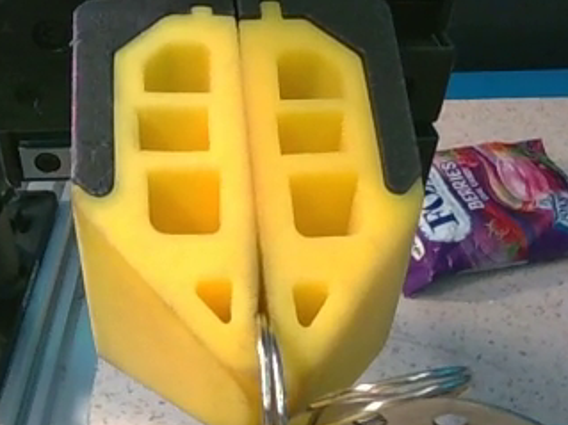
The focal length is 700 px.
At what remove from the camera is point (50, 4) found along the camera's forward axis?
0.13 m

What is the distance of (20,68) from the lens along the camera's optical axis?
136mm

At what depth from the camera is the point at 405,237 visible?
100mm

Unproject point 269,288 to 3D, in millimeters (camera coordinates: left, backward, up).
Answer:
(2, -93, -10)

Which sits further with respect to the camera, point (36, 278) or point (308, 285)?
point (36, 278)

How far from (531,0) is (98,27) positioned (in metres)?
0.66

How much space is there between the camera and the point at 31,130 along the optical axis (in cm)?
14.8

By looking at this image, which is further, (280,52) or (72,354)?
(72,354)

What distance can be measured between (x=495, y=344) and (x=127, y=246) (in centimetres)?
37.6

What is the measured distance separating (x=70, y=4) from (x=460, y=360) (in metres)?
0.35

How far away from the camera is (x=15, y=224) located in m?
0.49

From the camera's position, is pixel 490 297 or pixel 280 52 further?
pixel 490 297

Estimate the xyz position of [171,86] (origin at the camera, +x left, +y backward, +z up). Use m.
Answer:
(0.018, -0.113, 0.020)

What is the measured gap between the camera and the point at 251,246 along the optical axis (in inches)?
3.75

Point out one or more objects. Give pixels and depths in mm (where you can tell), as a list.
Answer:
- keyring (267, 372)
- purple snack packet (511, 205): 490 mm

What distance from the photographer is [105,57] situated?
108 millimetres

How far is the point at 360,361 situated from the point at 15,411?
33.9 cm

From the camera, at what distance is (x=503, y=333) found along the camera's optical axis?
436 mm
